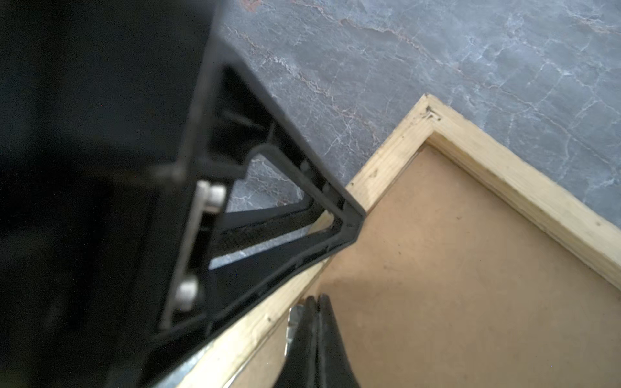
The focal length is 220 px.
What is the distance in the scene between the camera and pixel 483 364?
9.2 cm

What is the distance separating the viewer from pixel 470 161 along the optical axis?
0.104 m

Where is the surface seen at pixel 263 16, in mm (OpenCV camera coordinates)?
(-38, -111, 153)

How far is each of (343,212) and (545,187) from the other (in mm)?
92

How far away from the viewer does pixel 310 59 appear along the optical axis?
143 millimetres

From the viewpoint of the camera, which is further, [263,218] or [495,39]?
[495,39]

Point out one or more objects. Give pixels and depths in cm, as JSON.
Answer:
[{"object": "fibreboard backing", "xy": [471, 268], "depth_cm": 10.0}]

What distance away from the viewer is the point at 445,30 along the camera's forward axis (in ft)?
0.467

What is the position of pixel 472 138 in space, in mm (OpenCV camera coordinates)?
(72, -21, 103)

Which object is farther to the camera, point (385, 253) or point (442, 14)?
point (442, 14)

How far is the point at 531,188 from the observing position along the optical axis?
0.097 metres

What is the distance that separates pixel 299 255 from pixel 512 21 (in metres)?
0.191

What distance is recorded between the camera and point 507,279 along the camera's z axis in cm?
9.8

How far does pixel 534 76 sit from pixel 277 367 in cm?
20.5

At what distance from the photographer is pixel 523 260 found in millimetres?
99

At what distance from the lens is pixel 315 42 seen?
14.6cm

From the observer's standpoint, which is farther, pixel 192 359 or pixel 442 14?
pixel 442 14

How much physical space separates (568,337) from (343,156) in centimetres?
12.3
